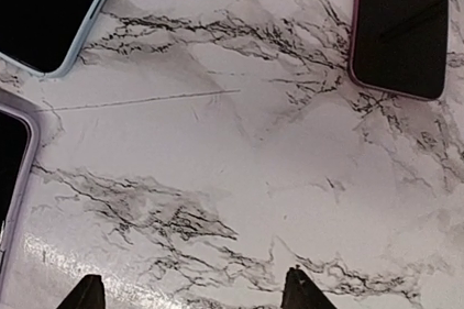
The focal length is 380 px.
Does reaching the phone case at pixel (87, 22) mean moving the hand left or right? I'm going with left.
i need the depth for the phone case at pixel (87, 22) Somewhere near 8.5 inches.
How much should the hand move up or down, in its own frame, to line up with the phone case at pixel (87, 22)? Just 1.4 inches up.
